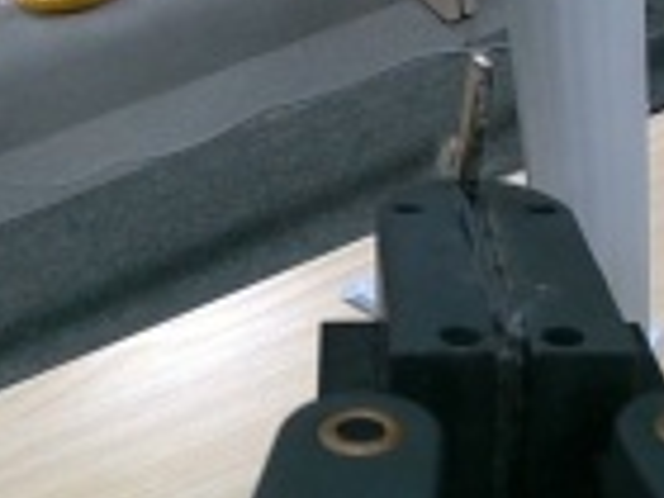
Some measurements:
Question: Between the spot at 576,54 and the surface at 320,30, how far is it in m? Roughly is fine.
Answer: Somewhere around 1.7 m.

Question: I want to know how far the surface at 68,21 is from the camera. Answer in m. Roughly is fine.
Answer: About 2.0 m from the camera.

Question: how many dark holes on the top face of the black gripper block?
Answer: Four holes.

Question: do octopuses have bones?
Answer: No, octopuses are invertebrates and have no bones.

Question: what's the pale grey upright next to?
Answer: It's just behind and to the right of the black gripper block with the thin metal strip.

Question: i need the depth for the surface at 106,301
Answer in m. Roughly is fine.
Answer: Estimated at 1.4 m.

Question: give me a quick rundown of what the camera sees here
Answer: A dark gripper fills the lower right, with a thin metal strip sticking out of its far end. Behind it are a pale grey upright and a large grey surface with a raised edge, above a light wood-look surface. The picture is blurry, and a bit of something yellow shows at the top left.

